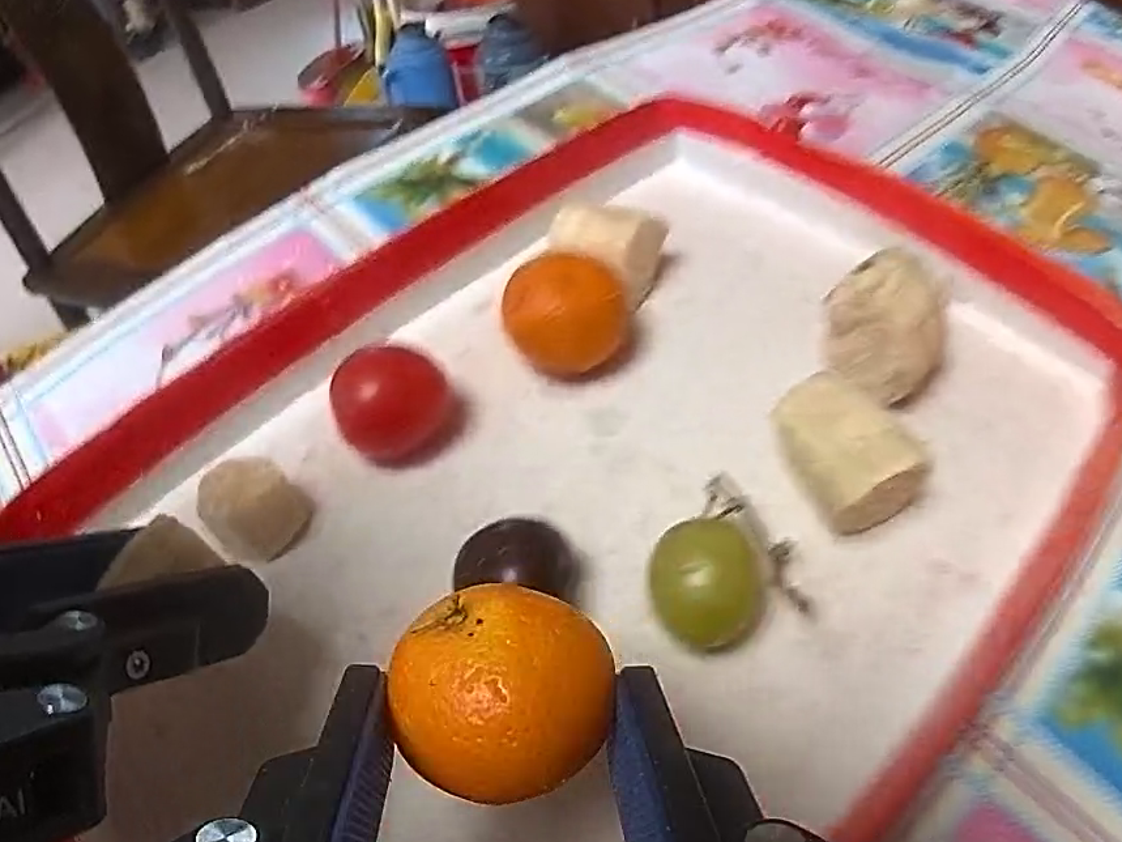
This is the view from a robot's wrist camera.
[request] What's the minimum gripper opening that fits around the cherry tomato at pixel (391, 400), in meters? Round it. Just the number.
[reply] 0.03
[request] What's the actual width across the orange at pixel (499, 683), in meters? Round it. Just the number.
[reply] 0.03
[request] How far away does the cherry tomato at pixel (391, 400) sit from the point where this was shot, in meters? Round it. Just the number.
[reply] 0.20
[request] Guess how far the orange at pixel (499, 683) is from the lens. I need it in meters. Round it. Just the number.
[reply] 0.11
